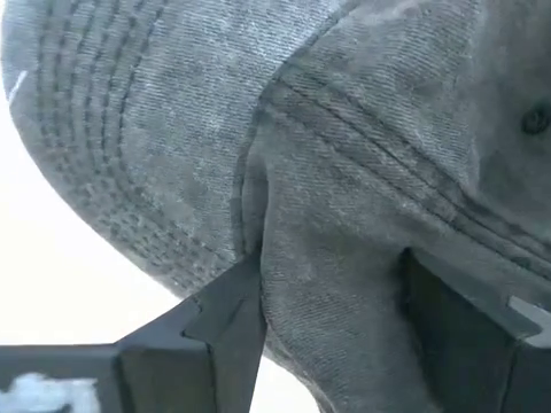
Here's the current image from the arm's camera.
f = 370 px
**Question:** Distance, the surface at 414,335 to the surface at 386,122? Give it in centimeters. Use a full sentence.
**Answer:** The vector from the surface at 414,335 to the surface at 386,122 has a length of 6.0 cm.

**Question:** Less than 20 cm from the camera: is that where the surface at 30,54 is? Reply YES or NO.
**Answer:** YES

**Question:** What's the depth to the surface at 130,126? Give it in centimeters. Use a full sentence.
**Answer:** From where the picture was taken, the surface at 130,126 is about 10.6 cm away.

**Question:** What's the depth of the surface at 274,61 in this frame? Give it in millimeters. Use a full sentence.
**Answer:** The distance from the camera to the surface at 274,61 is 90 mm.

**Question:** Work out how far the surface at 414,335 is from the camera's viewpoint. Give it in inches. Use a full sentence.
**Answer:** The estimated depth of the surface at 414,335 from the camera is 4.0 in.

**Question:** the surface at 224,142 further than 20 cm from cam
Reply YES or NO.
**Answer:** NO

